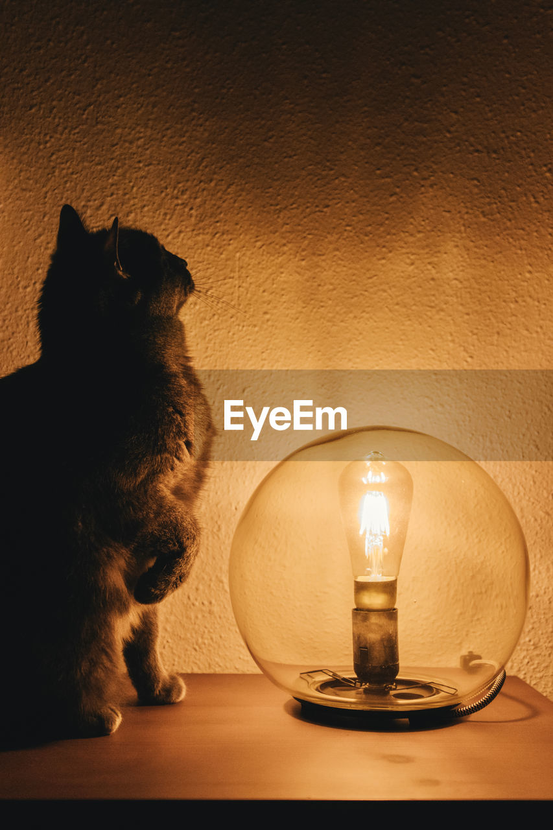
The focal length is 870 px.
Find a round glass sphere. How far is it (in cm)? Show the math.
Pixel: (426, 583)
Edges: (234, 544), (526, 601)
Size in pixels = √((526 - 234)² + (601 - 544)²) = 298 px
True size ≈ 25.3 cm
Depth = focal length · true size / size in pixels = 870 · 25.3 / 298 = 73.9 cm
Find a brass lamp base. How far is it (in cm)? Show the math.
Pixel: (389, 697)
Edges: (295, 696), (493, 699)
Size in pixels = √((493 - 295)² + (699 - 696)²) = 198 px
True size ≈ 16.2 cm
Depth = focal length · true size / size in pixels = 870 · 16.2 / 198 = 71.2 cm
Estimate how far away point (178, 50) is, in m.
0.922
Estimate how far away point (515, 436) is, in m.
0.897
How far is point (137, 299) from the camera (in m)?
0.755
